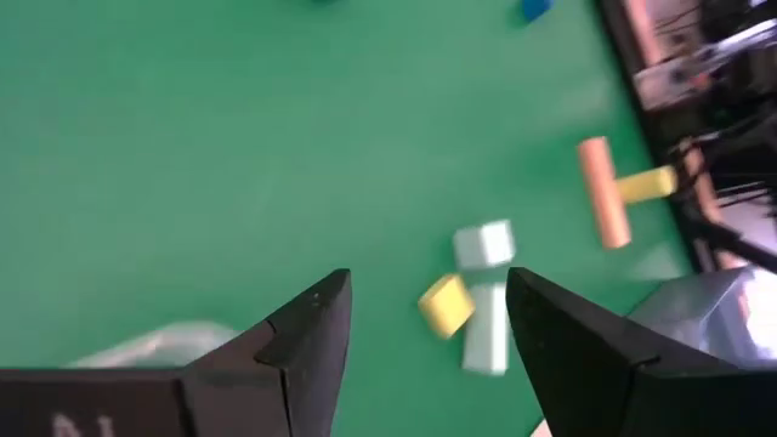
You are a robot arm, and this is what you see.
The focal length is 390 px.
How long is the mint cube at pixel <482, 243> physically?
4.6 centimetres
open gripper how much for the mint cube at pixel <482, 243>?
3.2 centimetres
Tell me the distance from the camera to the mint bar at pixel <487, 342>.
28.4 centimetres
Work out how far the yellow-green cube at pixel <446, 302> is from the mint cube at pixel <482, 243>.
5.1 centimetres
